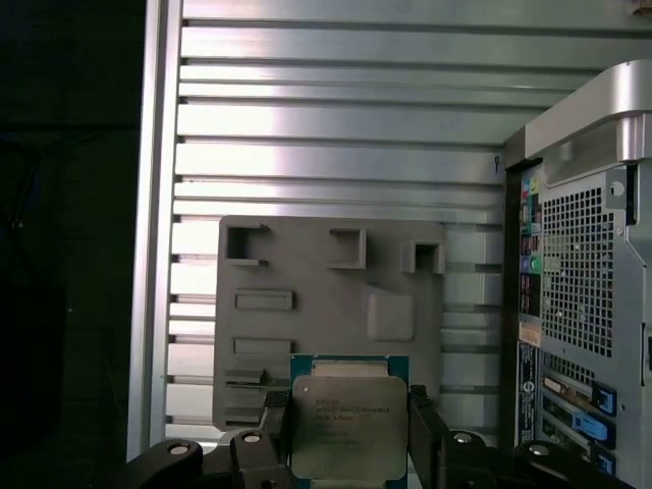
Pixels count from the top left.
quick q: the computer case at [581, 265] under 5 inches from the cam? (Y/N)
N

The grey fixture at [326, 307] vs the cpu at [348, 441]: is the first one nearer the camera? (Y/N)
N

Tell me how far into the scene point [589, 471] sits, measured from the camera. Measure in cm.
~9.7 centimetres

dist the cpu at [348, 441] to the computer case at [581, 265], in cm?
~23.1 centimetres

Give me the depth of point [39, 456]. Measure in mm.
~1239 millimetres

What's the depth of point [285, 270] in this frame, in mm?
~393 millimetres

